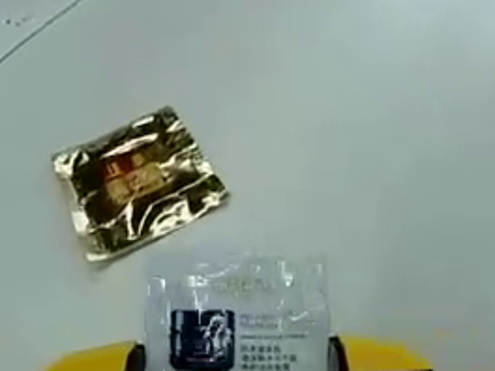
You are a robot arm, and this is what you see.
- What's the straight distance from the gold foil sachet at (134,180) over to the round white table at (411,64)?
- Just about 0.173 m.
- how wide the gold foil sachet is?
- 0.063 m wide.
- the dark blue label or the round white table nearer to camera
- The dark blue label is closest.
